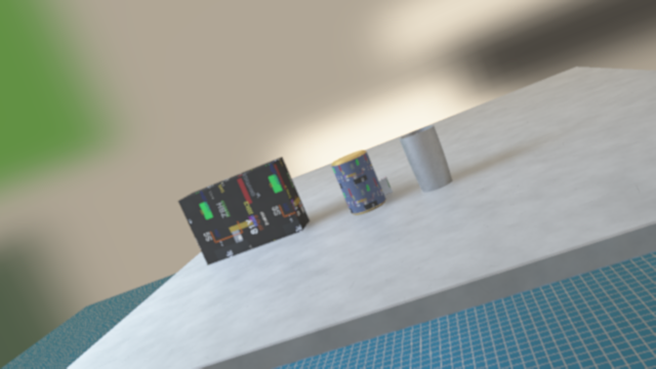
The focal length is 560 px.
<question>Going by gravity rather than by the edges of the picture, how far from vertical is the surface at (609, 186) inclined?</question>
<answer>90°.</answer>
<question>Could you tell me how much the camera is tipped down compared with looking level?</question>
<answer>8°.</answer>
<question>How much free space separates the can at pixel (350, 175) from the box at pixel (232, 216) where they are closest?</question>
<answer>110 mm.</answer>
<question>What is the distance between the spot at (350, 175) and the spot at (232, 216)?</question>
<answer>276 mm.</answer>
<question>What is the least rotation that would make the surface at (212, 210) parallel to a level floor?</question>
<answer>90°.</answer>
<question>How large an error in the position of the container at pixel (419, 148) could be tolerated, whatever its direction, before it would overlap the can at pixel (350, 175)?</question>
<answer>70 mm.</answer>
